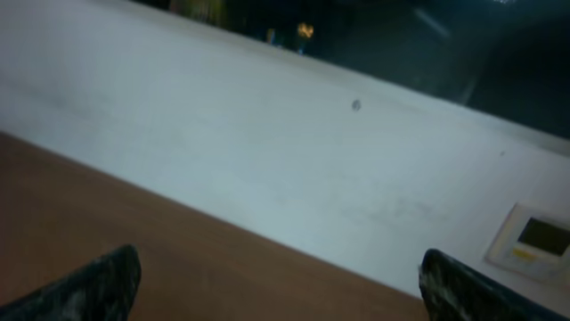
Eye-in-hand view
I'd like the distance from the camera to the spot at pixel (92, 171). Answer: Roughly 26.7 inches.
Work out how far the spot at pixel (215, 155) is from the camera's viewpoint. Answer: Roughly 24.8 inches.
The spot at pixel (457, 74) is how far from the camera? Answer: Roughly 21.6 inches.
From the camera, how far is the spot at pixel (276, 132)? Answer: Roughly 23.3 inches.
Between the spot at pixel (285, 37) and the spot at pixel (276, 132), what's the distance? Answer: Roughly 7.8 inches.
